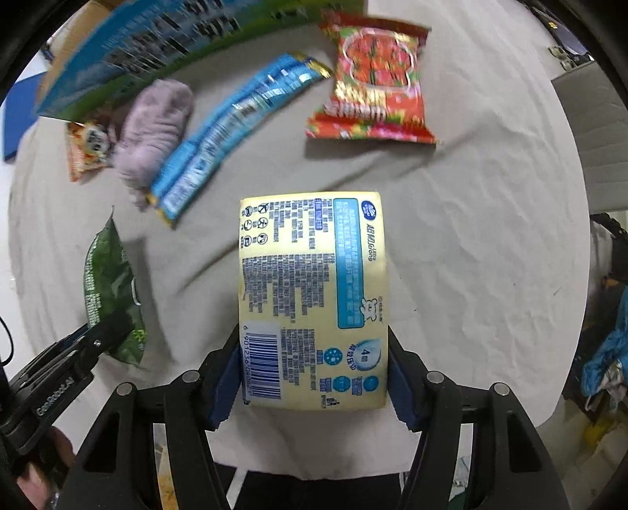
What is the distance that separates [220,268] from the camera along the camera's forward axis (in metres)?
0.126

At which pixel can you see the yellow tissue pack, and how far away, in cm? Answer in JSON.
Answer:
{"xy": [314, 289], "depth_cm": 8.3}

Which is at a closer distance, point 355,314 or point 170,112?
point 355,314

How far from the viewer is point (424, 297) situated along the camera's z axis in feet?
0.375

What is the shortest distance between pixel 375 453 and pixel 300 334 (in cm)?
10.7

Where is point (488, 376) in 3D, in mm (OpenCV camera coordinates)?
(106, 69, 107)

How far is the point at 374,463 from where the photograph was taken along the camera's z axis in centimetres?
11.3

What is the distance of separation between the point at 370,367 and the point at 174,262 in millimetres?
122

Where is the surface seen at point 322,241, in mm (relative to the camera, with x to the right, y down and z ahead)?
(3, -8, 85)

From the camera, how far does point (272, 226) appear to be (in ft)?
0.287

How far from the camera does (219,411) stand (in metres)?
0.062

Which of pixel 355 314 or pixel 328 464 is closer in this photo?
pixel 355 314

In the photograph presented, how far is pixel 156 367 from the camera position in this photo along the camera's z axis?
0.428 feet

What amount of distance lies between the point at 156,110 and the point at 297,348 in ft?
0.494

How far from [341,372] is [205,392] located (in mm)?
47

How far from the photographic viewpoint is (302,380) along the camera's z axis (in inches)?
3.14

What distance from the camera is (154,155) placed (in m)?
0.110

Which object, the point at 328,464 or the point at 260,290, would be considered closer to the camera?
the point at 260,290
